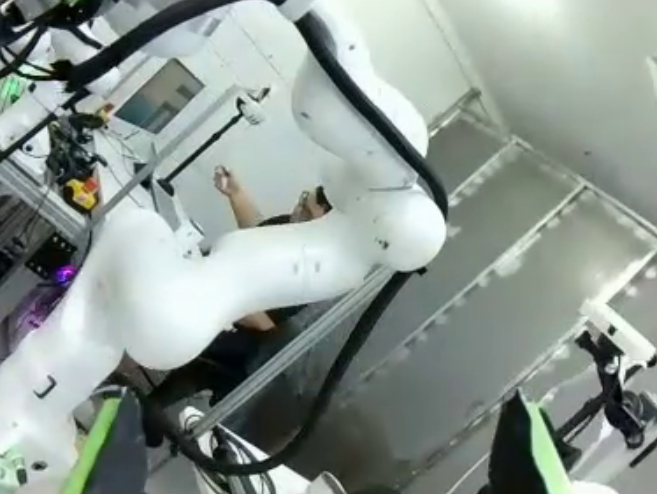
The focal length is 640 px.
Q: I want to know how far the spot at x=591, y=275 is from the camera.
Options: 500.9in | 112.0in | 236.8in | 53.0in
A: 112.0in
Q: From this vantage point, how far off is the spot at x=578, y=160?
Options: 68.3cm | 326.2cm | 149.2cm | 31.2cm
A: 326.2cm
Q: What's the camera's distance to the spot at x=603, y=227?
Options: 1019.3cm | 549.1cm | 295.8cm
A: 295.8cm
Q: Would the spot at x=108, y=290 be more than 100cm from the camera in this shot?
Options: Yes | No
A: No
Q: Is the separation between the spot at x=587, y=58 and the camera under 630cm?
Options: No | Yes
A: Yes
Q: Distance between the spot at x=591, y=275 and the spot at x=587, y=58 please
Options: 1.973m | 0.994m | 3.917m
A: 0.994m
